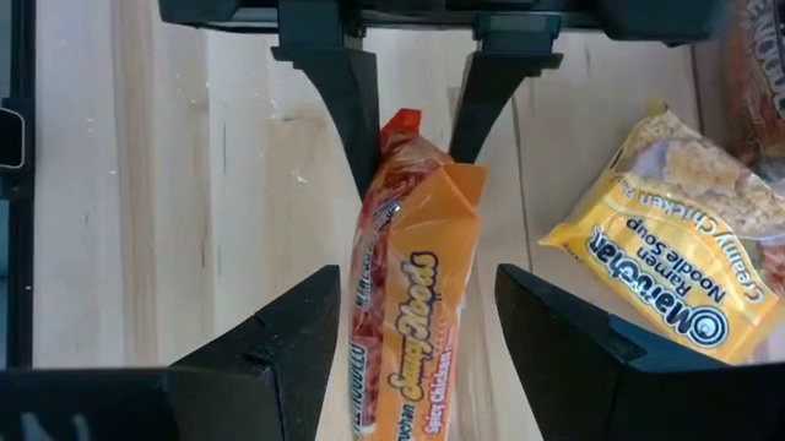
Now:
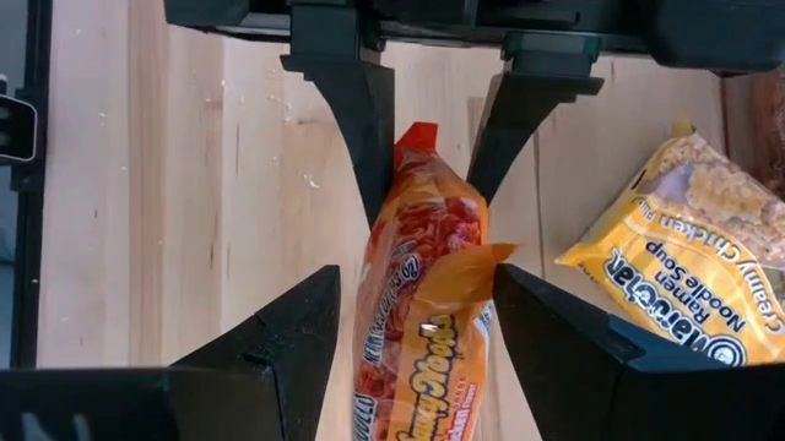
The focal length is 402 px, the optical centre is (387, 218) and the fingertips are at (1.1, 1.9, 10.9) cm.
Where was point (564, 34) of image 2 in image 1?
[528, 14]
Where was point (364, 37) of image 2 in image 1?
[347, 26]
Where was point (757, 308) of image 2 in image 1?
[736, 278]
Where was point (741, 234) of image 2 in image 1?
[717, 207]
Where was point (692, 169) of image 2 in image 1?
[667, 146]
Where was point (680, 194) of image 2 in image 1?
[657, 171]
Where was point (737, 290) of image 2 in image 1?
[716, 262]
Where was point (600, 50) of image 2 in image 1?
[560, 27]
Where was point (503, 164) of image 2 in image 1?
[480, 135]
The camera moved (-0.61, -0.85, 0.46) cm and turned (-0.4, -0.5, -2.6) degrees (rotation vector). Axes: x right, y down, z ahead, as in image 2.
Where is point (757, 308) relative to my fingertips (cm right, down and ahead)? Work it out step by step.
In image 1: (736, 278)
Lens distortion: small
With the camera's turn undone = (736, 278) rotated by (0.4, 0.5, 2.6) degrees = (739, 292)
Parallax in x = 739 - 757 = -18 px
Pixels from centre = 739 - 387 = 352 px
Depth = (focal length · move right - pixels from centre · move ahead) / parallax = (402 · (-0.61) - 352 · 0.46) / (-18) = (-245.22 - 161.92) / (-18) = -407.14 / (-18) = 22.6 cm
Right of the camera ≈ 21.1 cm
Down from the camera ≈ 5.1 cm
From the fingertips = (right, down, depth) - fingertips = (21.1, 5.1, 22.6) - (1.1, 1.9, 10.9) = (20.0, 3.2, 11.7) cm
Would the fingertips close on that exact spot? no
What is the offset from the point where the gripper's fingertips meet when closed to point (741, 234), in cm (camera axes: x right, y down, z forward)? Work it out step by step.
In image 1: (717, 207)
Lens distortion: small
With the camera's turn undone = (717, 207) rotated by (0.4, 0.5, 2.6) degrees = (723, 219)
Parallax in x = 723 - 741 = -18 px
Pixels from centre = 723 - 387 = 336 px
Depth = (focal length · move right - pixels from centre · move ahead) / parallax = (402 · (-0.61) - 336 · 0.46) / (-18) = (-245.22 - 154.56) / (-18) = -399.78 / (-18) = 22.2 cm
Right of the camera ≈ 19.9 cm
Down from the camera ≈ 0.9 cm
From the fingertips = (right, down, depth) - fingertips = (19.9, 0.9, 22.2) - (1.1, 1.9, 10.9) = (18.8, -1.0, 11.3) cm
Would the fingertips close on that exact spot? no
